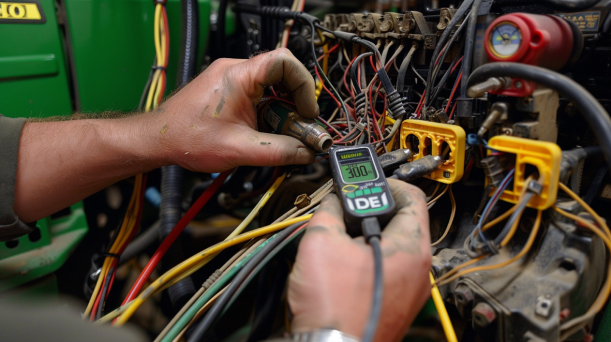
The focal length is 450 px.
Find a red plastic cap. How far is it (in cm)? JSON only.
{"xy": [530, 40], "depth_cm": 54.2}
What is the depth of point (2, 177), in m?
0.689
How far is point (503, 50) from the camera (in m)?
0.570
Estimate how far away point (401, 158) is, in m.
0.670
